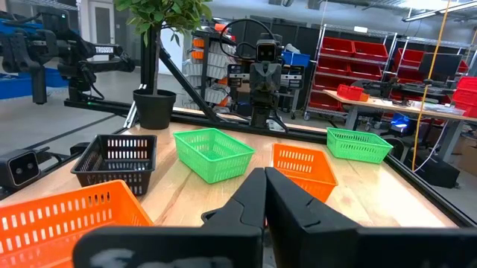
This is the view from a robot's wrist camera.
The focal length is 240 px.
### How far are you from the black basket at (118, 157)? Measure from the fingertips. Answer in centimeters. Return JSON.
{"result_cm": 44.7}

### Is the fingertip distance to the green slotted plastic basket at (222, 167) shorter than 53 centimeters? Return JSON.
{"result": true}

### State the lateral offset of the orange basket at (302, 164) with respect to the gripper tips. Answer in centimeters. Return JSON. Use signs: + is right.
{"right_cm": 12.6}

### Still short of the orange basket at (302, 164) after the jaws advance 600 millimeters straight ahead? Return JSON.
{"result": false}

